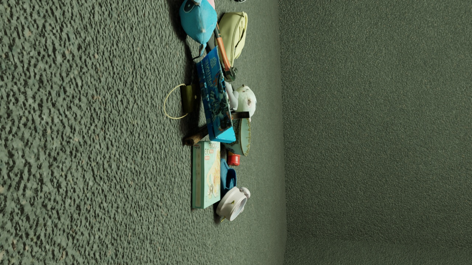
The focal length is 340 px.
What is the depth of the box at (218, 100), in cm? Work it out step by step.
Endpoints: (207, 53), (224, 143)
Real span ~ 25.8 cm
Apparent span = sqrt((224 - 207)**2 + (143 - 53)**2) = 92 px
Depth = focal length * real span / apparent span = 340 * 25.8 / 92 = 95.3 cm
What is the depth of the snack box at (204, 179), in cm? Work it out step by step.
Endpoints: (205, 140), (205, 208)
Real span ~ 20.4 cm
Apparent span = 208 - 140 = 68 px
Depth = focal length * real span / apparent span = 340 * 20.4 / 68 = 102.0 cm
